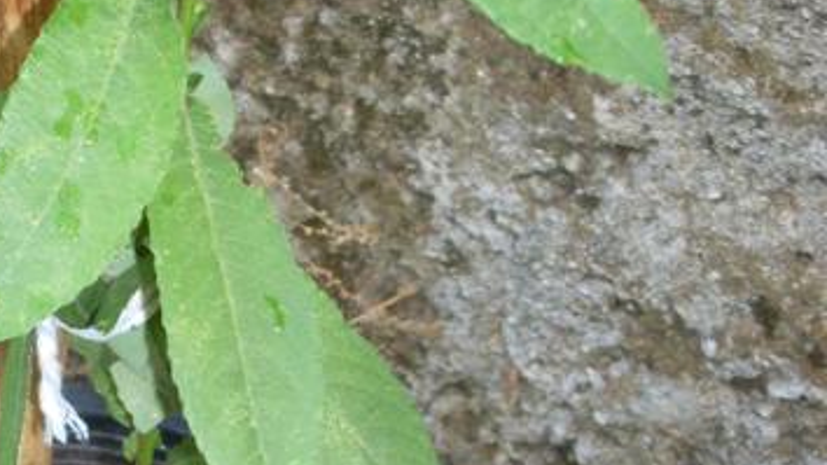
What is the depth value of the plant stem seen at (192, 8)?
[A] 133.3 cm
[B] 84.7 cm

[B] 84.7 cm

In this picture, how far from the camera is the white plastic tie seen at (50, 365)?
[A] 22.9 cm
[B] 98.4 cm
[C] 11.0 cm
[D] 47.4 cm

[B] 98.4 cm

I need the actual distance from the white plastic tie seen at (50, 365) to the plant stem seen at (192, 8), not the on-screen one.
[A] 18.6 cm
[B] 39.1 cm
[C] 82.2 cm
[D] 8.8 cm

[A] 18.6 cm

